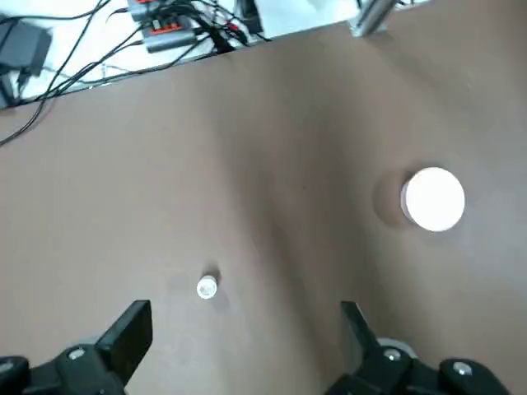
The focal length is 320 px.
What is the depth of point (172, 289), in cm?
58.2
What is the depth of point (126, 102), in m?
0.593
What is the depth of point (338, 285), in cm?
61.6
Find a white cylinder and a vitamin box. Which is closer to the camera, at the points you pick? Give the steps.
White cylinder: pixel (433, 199), depth ~ 60.4 cm
Vitamin box: pixel (206, 286), depth ~ 54.9 cm
Comparison: 54.9 < 60.4
Answer: vitamin box
